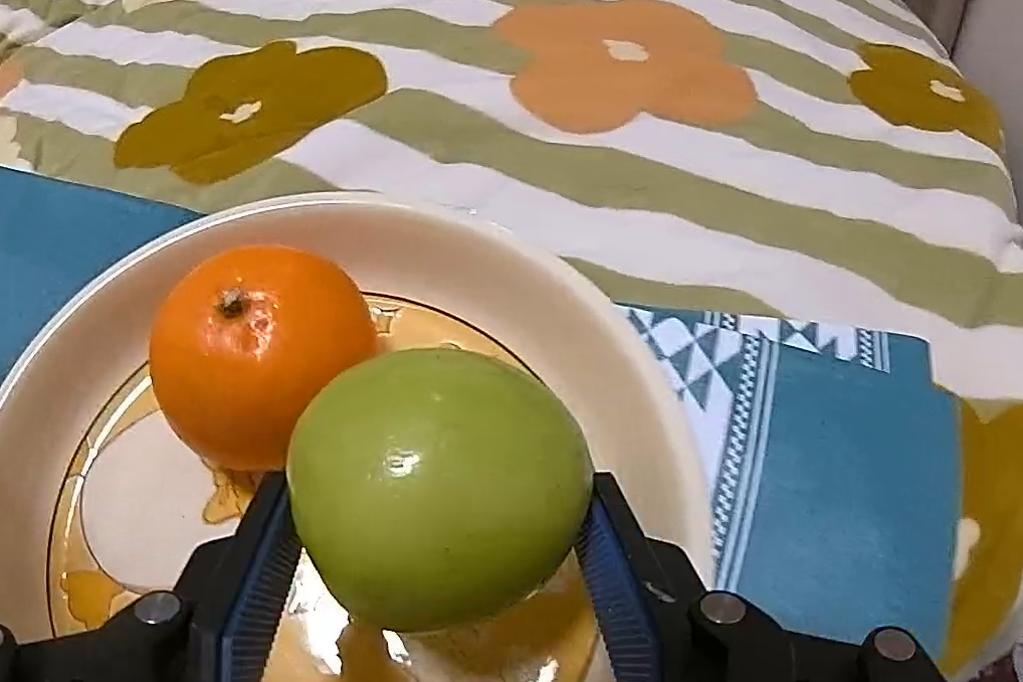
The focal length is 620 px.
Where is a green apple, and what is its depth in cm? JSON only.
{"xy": [441, 473], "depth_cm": 8.8}
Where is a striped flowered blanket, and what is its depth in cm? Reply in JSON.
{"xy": [709, 115], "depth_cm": 52.7}
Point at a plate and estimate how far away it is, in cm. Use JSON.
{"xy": [435, 260], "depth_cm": 18.3}
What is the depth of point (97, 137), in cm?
62.1
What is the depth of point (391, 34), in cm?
62.8
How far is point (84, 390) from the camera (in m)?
0.17
